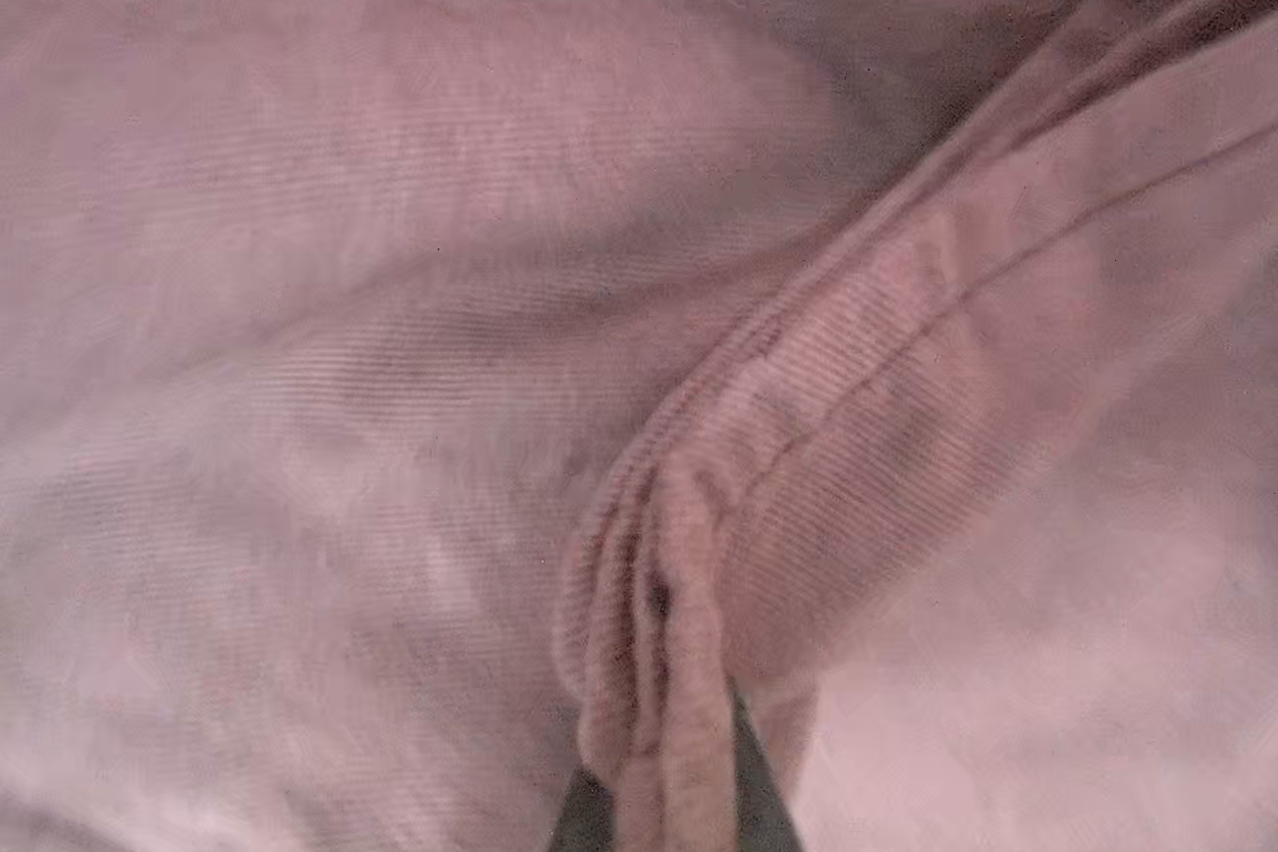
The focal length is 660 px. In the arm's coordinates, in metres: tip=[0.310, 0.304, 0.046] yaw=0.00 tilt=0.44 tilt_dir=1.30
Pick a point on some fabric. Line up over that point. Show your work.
Fabric: pixel (492, 265)
Where the gripper would land: (664, 739)
Gap right in the picture ≈ -0.026 m
Gap up in the picture ≈ 0.063 m
Picture right, in the arm's axes = (cos(yaw), sin(yaw)) = (cos(0.00), sin(0.00)) = (1.000, 0.000)
Picture up, in the arm's axes = (-sin(yaw), cos(yaw)) = (0.000, 1.000)
Move = gap right * picture right + gap up * picture up = -0.026 * (1.000, 0.000) + 0.063 * (0.000, 1.000) = (-0.026, 0.063) m
New position = tip + move = (0.310, 0.304) + (-0.026, 0.063) = (0.284, 0.367) m
Distance to move = sqrt((-0.026)^2 + 0.063^2) = 0.068 m
Already lined up (within 0.02 m)? 0.068 >= 0.02, so no
